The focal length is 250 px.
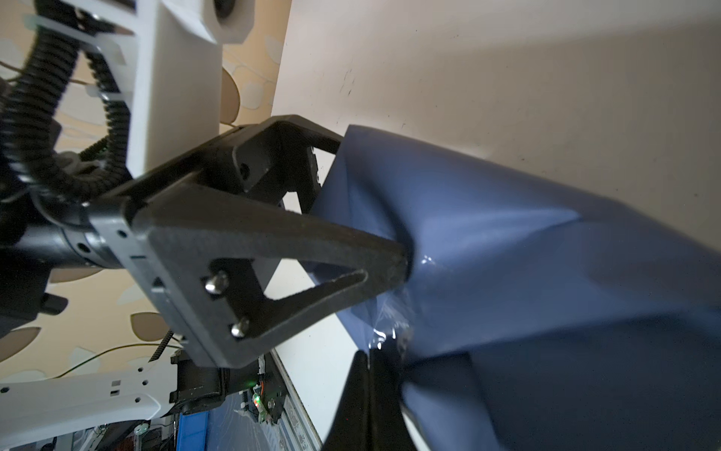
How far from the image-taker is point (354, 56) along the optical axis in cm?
35.6

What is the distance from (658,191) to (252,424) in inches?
26.06

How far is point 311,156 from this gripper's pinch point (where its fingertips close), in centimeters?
12.0

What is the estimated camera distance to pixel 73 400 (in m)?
0.29

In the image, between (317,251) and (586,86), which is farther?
(586,86)

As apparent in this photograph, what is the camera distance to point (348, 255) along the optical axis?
3.41 inches

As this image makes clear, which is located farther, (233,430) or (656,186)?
(233,430)

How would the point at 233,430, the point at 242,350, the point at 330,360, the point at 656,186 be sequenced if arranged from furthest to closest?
the point at 233,430, the point at 330,360, the point at 656,186, the point at 242,350

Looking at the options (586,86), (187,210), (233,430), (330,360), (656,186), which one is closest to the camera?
(187,210)

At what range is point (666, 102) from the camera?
133 mm

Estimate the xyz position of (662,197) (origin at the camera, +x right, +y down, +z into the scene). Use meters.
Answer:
(0.153, -0.011, 0.131)

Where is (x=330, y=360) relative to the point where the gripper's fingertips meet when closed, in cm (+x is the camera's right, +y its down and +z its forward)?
(-5.1, 12.7, 24.4)

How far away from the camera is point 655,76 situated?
0.14 metres

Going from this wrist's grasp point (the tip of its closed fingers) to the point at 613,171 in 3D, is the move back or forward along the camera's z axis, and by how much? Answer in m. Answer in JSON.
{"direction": "forward", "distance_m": 0.052}

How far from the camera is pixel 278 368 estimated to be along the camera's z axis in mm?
443

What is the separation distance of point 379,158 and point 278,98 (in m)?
0.56

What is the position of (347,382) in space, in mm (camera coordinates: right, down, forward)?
(-6, 45, 75)

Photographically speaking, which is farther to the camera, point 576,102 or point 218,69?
point 576,102

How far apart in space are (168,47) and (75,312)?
0.76 meters

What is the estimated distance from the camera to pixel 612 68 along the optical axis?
0.15 m

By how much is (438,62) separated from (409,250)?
0.22m

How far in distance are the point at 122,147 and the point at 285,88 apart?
0.50 metres

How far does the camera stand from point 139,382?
13.07 inches

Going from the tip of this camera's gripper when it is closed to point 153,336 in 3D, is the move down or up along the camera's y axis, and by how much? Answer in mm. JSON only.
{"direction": "down", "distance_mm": 226}

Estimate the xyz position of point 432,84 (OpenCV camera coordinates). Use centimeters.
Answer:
(6.3, -12.5, 24.9)

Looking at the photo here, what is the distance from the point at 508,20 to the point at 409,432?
0.26 metres

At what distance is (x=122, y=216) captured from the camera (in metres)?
0.08
